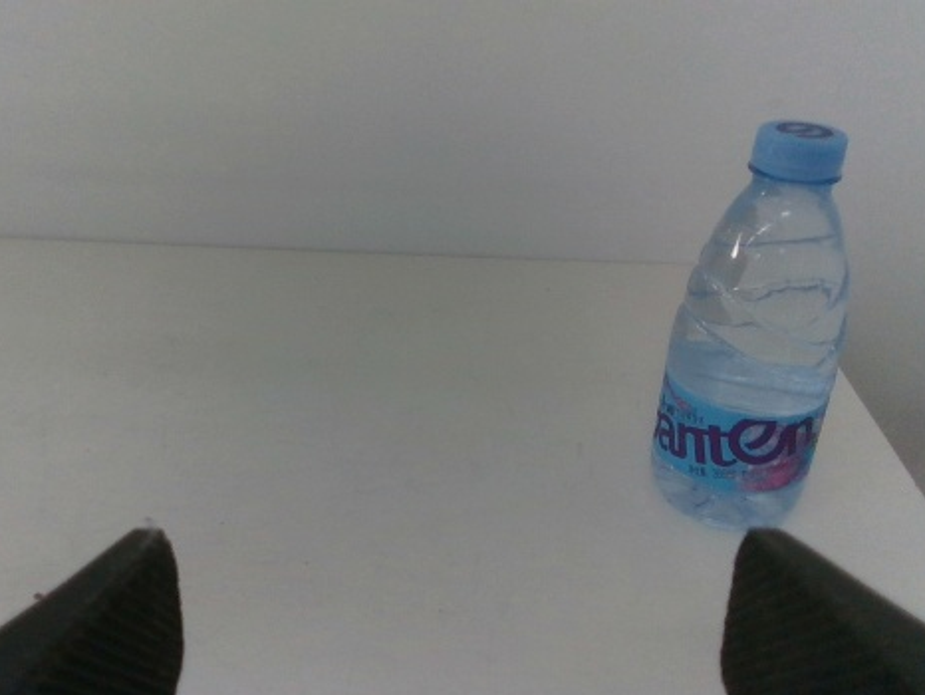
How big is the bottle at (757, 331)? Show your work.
True span ~ 16.5 cm
Opposite edges: (719, 524), (800, 121)
Span in pixels = sqrt((800 - 719)**2 + (524 - 121)**2) = 411 px
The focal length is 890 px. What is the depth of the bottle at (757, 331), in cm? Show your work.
Depth = focal length * true span / span in pixels = 890 * 16.5 / 411 = 35.7 cm
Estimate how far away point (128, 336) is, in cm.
52.1
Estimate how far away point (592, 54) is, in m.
0.572
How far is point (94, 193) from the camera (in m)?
0.633
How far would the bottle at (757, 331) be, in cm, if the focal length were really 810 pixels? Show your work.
Depth = focal length * true span / span in pixels = 810 * 16.5 / 411 = 32.5 cm
